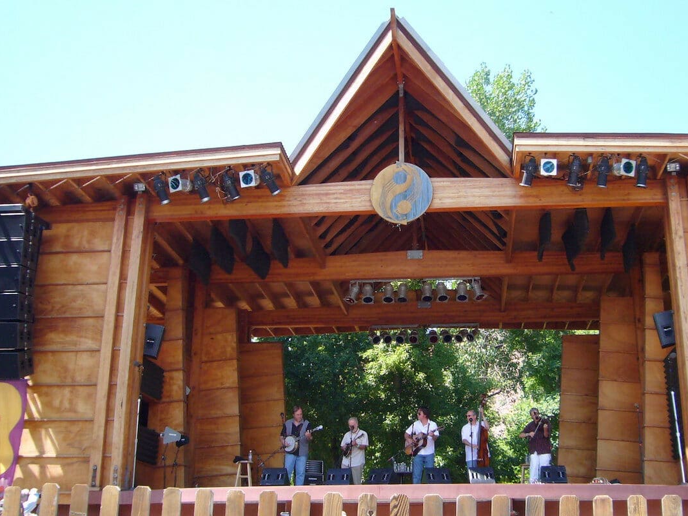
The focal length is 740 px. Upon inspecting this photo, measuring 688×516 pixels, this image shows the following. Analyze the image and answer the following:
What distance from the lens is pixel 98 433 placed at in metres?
8.16

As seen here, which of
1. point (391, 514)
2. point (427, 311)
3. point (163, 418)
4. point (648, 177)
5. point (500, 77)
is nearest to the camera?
point (391, 514)

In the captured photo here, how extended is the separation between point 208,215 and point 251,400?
17.0ft

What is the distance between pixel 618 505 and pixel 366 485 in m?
2.41

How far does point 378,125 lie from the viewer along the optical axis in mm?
10095

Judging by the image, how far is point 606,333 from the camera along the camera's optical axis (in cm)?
1170

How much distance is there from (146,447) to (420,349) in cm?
1216

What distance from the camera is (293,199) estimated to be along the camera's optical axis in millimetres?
8790

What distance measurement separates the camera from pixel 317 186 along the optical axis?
8792mm

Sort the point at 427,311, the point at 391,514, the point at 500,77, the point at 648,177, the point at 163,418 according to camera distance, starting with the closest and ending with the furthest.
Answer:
the point at 391,514
the point at 648,177
the point at 163,418
the point at 427,311
the point at 500,77

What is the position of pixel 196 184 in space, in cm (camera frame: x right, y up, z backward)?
(-166, 83, -854)

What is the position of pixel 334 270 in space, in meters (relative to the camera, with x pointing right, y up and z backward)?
(-0.15, -0.20, -12.16)

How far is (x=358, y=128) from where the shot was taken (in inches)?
388

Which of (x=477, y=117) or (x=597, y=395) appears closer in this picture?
(x=477, y=117)

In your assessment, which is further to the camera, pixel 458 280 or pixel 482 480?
pixel 458 280

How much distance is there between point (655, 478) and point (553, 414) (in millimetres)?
14412

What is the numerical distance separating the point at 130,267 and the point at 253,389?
16.7 ft

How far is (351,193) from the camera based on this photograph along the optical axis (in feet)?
28.5

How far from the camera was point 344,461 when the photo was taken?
36.9 ft

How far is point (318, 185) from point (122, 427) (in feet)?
11.3

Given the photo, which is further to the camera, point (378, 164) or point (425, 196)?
point (378, 164)

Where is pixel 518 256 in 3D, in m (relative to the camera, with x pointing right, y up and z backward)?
(2.77, 0.03, -11.68)

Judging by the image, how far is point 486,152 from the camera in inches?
341
